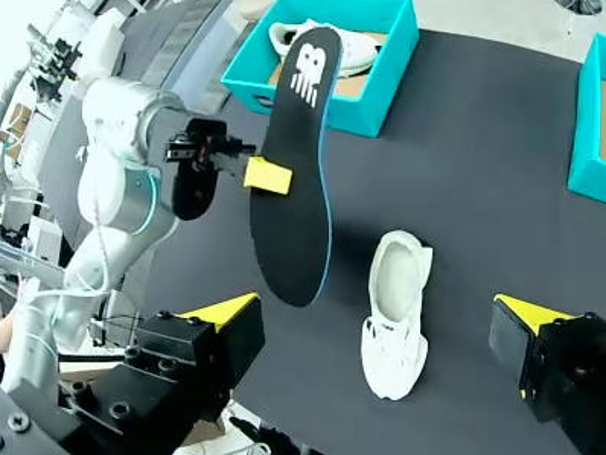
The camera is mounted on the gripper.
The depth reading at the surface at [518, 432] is 39 cm.
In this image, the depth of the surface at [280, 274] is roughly 31 cm.
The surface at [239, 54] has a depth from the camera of 68 cm.
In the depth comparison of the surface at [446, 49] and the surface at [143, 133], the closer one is the surface at [143, 133].
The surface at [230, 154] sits 30 cm from the camera.
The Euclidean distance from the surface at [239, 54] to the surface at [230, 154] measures 52 cm.
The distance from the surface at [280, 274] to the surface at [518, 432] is 52 cm.
